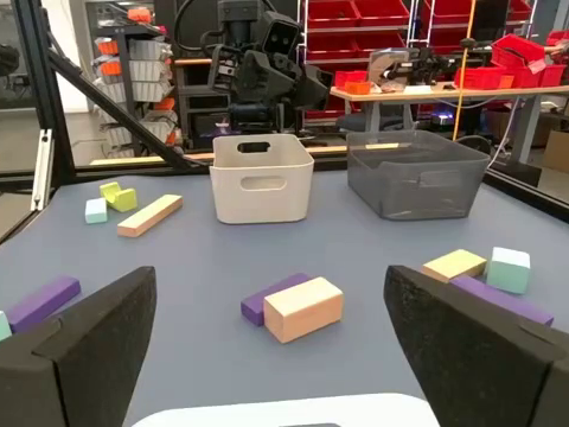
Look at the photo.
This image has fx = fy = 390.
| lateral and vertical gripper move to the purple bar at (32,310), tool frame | 18.8 centimetres left / 14.2 centimetres down |
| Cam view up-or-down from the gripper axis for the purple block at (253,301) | down |
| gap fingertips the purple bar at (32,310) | 30.4 centimetres |
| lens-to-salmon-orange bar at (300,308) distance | 30.5 centimetres |
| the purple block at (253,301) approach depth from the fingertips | 19.1 centimetres |
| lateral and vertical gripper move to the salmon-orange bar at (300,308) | 4.4 centimetres right / 12.0 centimetres down |
